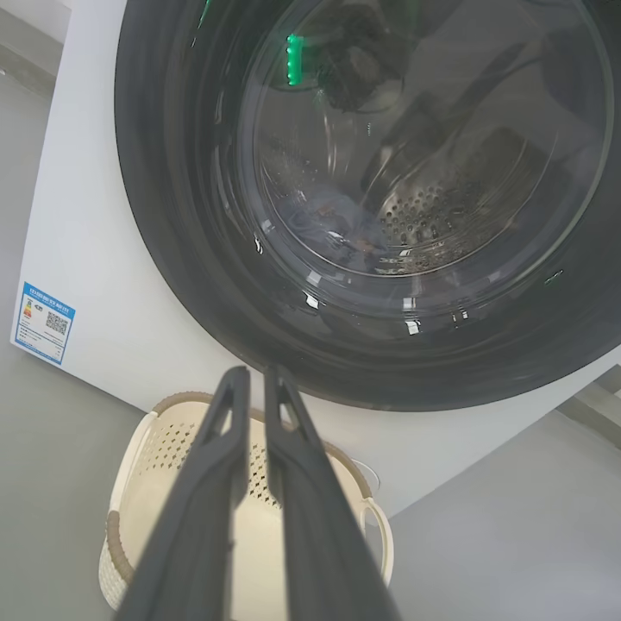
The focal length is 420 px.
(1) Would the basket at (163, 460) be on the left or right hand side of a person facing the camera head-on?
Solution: Right.
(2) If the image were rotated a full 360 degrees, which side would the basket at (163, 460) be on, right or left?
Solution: Left.
